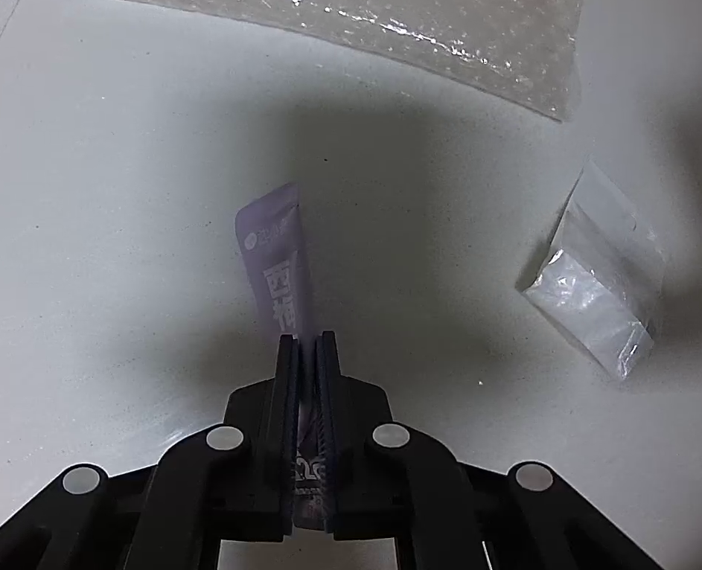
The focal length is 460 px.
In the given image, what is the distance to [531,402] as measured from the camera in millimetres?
159

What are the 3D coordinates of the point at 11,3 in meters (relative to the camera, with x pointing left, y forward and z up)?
(0.168, 0.149, 0.139)

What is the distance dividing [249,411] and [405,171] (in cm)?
10.6

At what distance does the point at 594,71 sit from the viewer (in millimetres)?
180

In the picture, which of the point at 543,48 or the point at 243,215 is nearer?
the point at 243,215

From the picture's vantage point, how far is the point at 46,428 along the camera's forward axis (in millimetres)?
136

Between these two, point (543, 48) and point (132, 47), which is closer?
point (132, 47)

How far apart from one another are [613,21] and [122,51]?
24.6 centimetres

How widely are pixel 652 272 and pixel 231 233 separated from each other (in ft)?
0.58

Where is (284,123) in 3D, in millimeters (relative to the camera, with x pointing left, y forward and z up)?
(24, 158, 59)

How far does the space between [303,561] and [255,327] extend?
0.09m

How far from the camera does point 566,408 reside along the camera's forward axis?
0.16m

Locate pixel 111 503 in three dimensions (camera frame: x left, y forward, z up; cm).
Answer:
(3.8, 6.3, -3.8)

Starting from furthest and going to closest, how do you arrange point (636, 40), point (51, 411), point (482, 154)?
1. point (636, 40)
2. point (482, 154)
3. point (51, 411)

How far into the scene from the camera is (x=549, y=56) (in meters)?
0.18

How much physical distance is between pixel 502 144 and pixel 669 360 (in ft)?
0.41

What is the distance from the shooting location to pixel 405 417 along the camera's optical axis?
15.2 centimetres

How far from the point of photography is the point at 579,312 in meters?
0.16

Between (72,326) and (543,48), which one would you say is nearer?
(72,326)

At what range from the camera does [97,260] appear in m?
0.14

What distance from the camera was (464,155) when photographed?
6.53 inches

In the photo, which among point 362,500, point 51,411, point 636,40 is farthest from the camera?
point 636,40

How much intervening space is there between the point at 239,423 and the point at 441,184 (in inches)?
4.51
